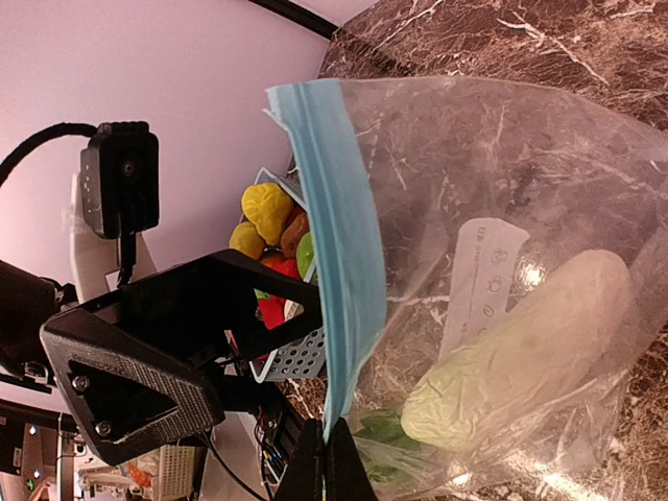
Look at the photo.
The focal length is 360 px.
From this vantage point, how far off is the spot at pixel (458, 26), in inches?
Approximately 14.2 in
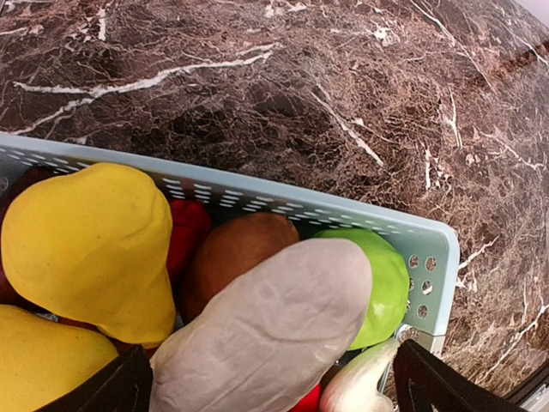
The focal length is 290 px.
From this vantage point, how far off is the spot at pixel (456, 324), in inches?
Approximately 9.6 in
